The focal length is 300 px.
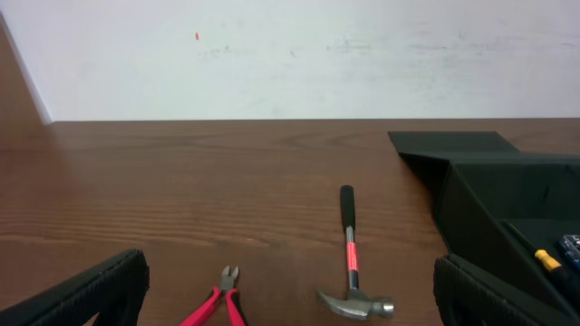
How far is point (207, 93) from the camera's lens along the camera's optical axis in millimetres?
589

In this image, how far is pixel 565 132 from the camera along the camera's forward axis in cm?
51.5

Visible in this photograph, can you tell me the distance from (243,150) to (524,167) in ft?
1.267

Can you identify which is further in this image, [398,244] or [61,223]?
[61,223]

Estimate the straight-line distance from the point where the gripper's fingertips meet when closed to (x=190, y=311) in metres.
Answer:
0.210

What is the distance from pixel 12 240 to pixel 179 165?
0.216m

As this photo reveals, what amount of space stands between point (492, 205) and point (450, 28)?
326mm

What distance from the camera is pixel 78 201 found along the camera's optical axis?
15.75 inches

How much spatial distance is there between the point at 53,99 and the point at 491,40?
2.830 ft

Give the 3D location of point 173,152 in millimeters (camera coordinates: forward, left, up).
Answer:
(511, 206, 19)

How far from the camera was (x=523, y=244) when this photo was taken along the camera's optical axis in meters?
0.305

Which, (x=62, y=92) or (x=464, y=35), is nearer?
(x=464, y=35)

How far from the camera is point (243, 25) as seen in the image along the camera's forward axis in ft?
1.696

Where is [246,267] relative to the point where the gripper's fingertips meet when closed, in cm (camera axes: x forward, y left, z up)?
(20.2, 4.6, -7.1)

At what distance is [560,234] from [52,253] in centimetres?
55.6

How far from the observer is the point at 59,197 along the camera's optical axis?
0.410 m

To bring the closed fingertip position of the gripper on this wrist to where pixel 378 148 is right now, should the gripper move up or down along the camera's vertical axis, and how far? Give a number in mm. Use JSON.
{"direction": "up", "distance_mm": 60}

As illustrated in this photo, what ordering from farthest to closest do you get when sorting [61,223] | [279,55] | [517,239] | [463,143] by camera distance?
[279,55] → [463,143] → [61,223] → [517,239]

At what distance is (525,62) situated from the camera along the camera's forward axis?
51.5cm

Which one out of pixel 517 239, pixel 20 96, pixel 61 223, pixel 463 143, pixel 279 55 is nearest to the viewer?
pixel 517 239

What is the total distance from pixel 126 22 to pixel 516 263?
2.126 feet

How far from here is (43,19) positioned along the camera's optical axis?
53.8cm

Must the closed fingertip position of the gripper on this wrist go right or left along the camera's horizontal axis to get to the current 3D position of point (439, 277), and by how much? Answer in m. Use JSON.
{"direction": "right", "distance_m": 0.047}

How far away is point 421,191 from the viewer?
395 millimetres

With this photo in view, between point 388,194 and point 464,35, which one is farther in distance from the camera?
point 464,35

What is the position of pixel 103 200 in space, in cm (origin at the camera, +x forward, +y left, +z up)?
(40.0, 25.8, -5.1)

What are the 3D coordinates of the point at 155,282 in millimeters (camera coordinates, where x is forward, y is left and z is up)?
(286, 134, -116)
